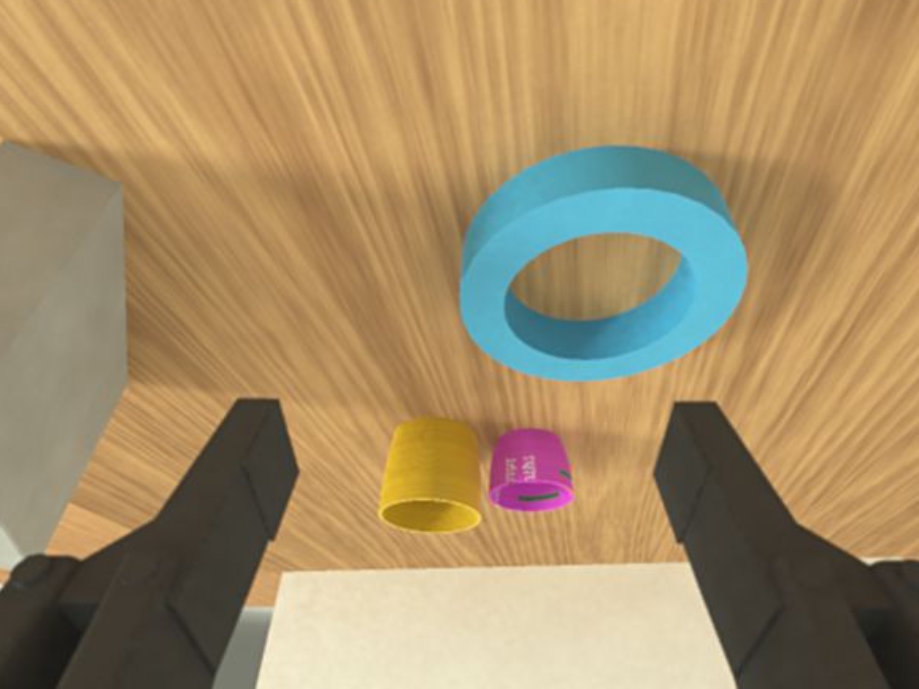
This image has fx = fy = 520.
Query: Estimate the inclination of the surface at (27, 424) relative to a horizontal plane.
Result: 90 deg.
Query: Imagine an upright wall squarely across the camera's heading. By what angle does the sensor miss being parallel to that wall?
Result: 37 deg.
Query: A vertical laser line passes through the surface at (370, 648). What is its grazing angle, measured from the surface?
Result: 0 deg.
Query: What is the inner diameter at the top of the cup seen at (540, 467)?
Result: 5 centimeters.
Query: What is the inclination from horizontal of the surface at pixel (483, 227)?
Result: 90 deg.
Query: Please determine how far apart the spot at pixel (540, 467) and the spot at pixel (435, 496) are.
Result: 7 centimeters.
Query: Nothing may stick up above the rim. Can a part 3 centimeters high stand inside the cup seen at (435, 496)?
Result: Yes.
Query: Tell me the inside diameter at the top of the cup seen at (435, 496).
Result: 6 centimeters.
